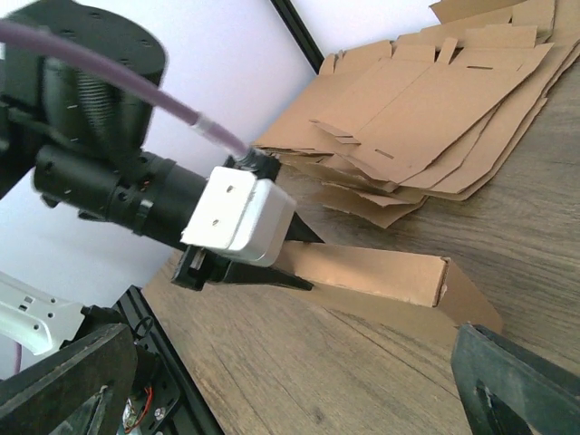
Give me the depth of the point at x=513, y=352. Reply in plain English.
Answer:
Somewhere near 76 millimeters.
Give me the depth of the point at x=190, y=401. Reply in plain English.
Answer:
Somewhere near 457 millimeters.
Give me the depth of the point at x=91, y=345. Reply in plain English.
Answer:
Somewhere near 82 millimeters.
Give me the depth of the point at x=441, y=352. Reply in plain English.
Answer:
Somewhere near 316 millimeters.
Give me the depth of the point at x=450, y=391. Reply in plain English.
Answer:
Somewhere near 292 millimeters.
